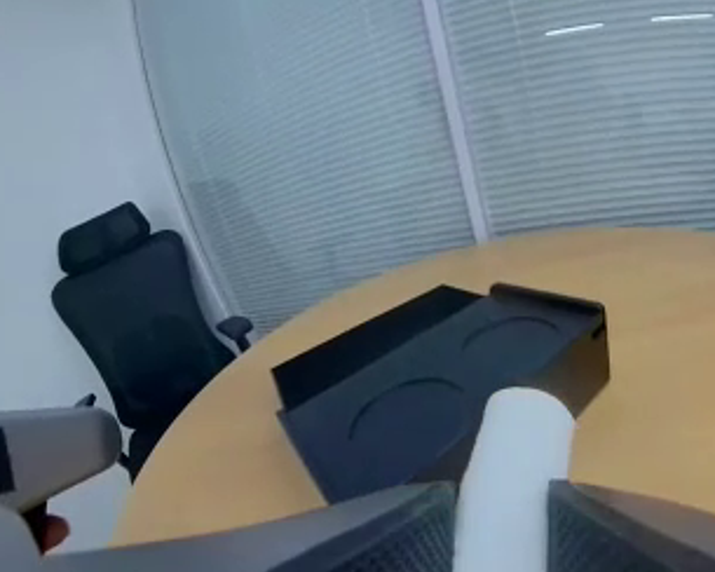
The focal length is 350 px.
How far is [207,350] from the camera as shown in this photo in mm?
1340

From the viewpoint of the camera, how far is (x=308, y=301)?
47.97 inches

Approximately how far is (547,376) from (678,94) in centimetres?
69.5

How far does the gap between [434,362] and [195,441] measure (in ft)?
1.056

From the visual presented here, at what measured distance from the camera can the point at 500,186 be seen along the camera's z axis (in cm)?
73.1

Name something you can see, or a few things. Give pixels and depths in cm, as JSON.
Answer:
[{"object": "box", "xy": [437, 383], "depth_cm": 23.2}]

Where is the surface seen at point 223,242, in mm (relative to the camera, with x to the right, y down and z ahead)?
(-475, -152, 1325)

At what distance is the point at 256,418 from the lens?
1.356ft

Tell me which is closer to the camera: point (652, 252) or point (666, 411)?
point (666, 411)

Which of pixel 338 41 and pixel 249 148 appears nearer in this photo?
pixel 338 41

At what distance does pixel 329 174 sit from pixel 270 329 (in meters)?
0.668

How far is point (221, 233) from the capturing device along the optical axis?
4.301 feet

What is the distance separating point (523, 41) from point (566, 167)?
11.00 inches

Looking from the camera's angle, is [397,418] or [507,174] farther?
[507,174]

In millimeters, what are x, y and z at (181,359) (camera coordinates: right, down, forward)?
(-635, 247, 1301)

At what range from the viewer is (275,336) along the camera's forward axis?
64.2 cm

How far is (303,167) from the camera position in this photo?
1.005 meters

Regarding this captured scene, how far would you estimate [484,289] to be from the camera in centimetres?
51.7
